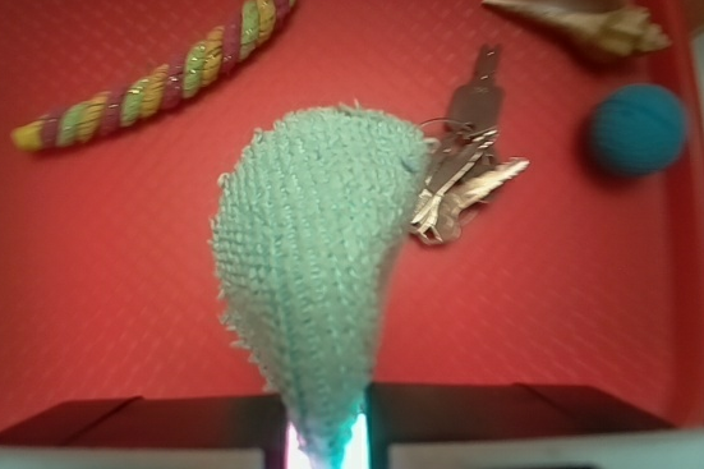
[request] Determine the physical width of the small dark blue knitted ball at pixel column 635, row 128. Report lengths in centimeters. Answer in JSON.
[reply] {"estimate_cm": 4.3}
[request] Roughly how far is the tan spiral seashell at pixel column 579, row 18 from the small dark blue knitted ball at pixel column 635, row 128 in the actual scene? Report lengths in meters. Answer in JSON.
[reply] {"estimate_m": 0.063}
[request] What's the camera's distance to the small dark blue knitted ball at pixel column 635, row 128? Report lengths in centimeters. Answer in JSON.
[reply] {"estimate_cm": 17.4}
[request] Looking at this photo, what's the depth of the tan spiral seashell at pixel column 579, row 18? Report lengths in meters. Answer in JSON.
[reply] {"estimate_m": 0.190}
